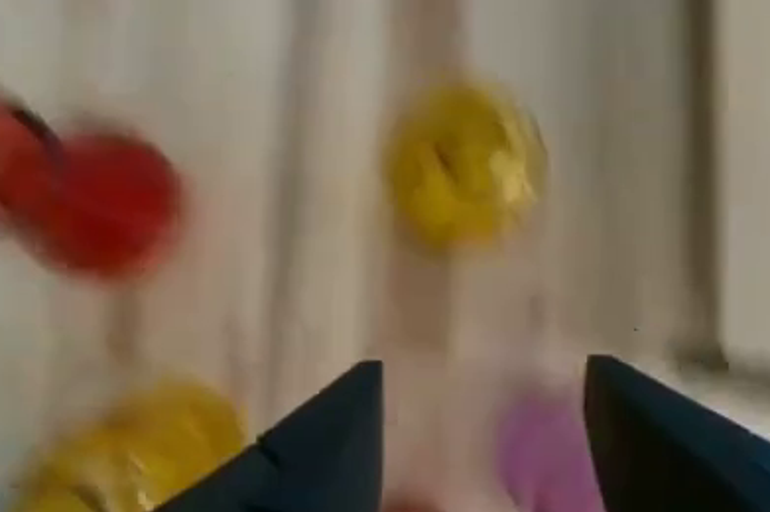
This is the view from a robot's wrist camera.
* **the yellow vase located at 463,150 distance from fingertips:** 4.7 inches.
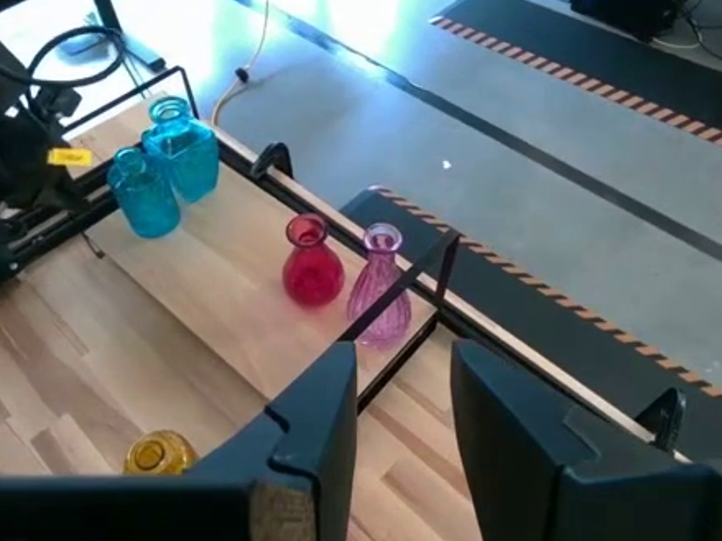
* **the ribbed pink vase located at 385,244 distance from fingertips:** 14.4 inches.
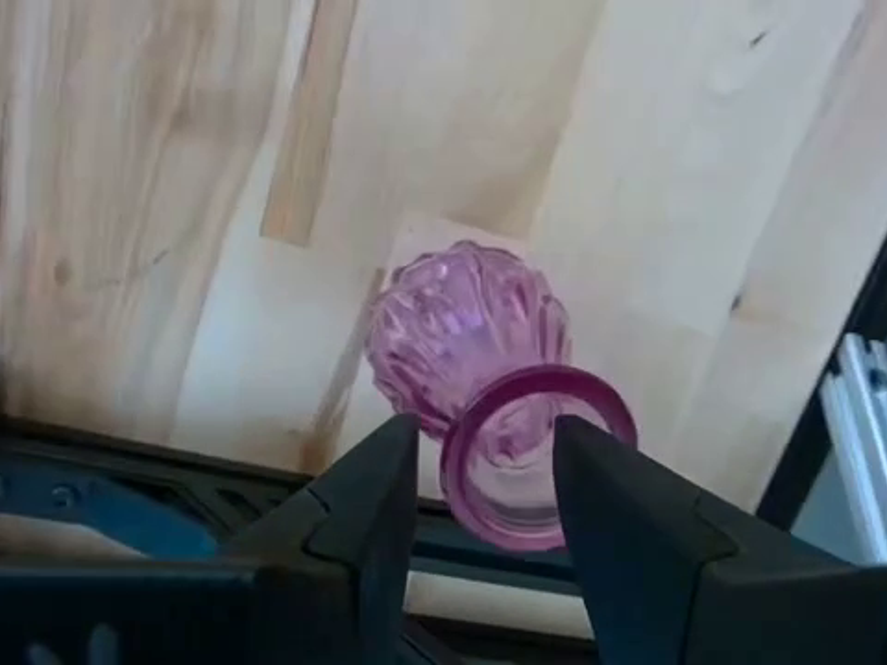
* **the shelved pink vase distance from fingertips:** 1.4 inches.
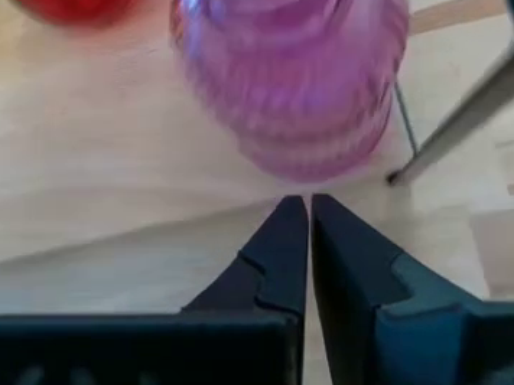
* **the ribbed pink vase distance from fingertips:** 1.9 inches.
